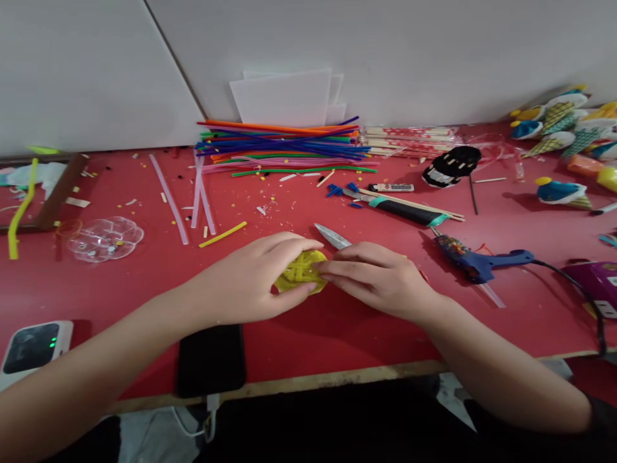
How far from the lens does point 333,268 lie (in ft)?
0.648

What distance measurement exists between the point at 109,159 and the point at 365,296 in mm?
594

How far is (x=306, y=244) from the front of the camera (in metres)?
0.200

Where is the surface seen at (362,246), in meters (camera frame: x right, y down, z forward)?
(0.054, 0.020, 0.206)

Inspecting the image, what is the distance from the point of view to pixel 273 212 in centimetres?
36.1

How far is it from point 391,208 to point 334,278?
23.5cm

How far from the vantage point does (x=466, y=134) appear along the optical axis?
19.55 inches

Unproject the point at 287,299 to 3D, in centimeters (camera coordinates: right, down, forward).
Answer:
(-1.9, 8.3, 18.2)

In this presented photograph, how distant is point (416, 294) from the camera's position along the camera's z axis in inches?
7.35

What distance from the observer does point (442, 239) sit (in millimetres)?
324

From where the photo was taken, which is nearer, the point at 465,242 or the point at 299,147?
the point at 465,242

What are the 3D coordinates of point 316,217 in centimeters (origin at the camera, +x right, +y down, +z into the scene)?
(1.3, -3.3, 36.0)

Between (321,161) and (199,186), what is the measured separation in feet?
0.821

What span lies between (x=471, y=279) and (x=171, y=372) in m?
0.436

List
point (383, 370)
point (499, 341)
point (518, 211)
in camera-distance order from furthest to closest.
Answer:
point (518, 211)
point (383, 370)
point (499, 341)

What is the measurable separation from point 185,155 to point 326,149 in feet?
0.975

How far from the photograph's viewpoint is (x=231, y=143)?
1.312 ft

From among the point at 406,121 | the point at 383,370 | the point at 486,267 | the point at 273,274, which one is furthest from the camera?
the point at 406,121

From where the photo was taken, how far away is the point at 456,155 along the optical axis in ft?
1.150

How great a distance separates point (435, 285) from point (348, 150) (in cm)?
35.3

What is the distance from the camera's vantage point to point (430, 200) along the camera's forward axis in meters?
0.391

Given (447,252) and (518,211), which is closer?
(447,252)

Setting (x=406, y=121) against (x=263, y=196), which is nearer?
(x=263, y=196)
